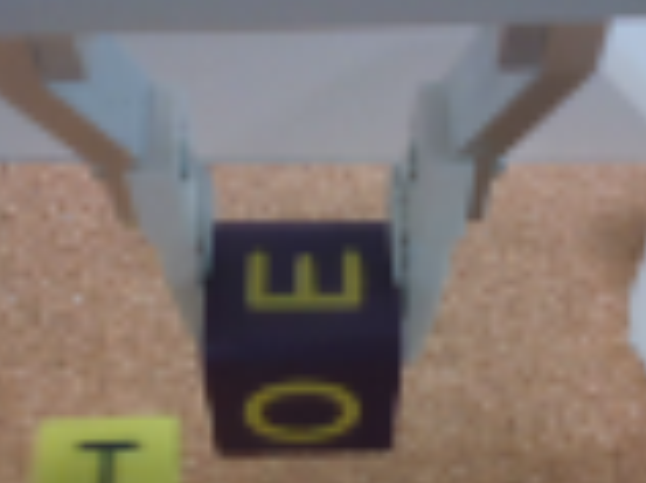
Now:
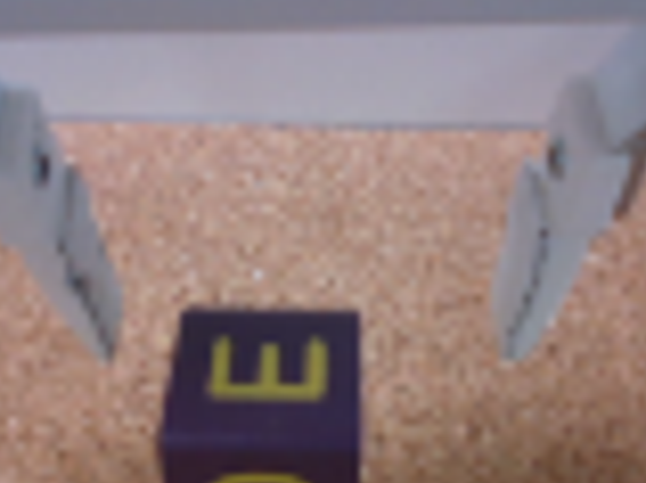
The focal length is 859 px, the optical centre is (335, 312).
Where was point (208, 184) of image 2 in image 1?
[15, 217]
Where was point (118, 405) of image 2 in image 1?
out of view
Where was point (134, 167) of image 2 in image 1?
out of view
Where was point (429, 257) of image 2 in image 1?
hidden
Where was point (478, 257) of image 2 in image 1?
hidden
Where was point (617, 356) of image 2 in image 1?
hidden
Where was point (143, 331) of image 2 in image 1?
out of view
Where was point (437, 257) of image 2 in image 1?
hidden
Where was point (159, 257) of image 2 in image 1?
out of view
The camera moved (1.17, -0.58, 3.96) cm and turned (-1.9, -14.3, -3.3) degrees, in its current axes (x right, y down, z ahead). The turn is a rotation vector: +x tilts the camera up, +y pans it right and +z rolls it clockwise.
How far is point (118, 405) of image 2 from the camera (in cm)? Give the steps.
Match in image 1: out of view, so can't triangulate
Estimated depth ≈ 23.9 cm
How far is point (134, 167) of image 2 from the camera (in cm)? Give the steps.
Match in image 1: out of view, so can't triangulate
Estimated depth ≈ 31.9 cm
